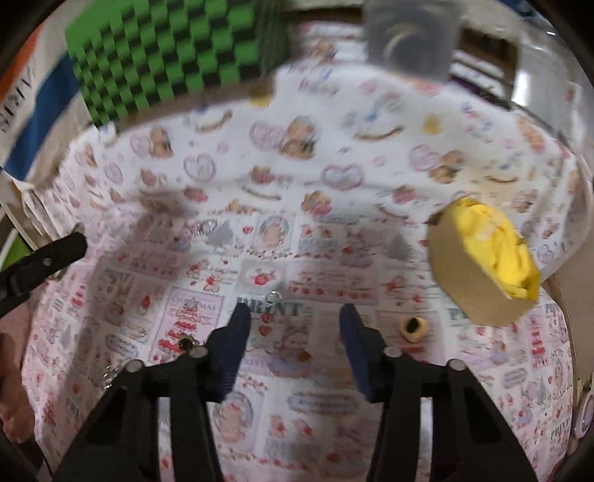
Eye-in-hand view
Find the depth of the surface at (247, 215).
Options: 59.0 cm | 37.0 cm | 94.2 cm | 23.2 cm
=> 23.2 cm
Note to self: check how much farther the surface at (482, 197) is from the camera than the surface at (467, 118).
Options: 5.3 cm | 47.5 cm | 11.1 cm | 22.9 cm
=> 5.3 cm
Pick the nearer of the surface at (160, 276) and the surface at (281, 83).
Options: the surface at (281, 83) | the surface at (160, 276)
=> the surface at (281, 83)
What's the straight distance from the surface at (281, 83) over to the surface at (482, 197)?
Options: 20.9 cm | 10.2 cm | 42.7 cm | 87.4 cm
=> 20.9 cm
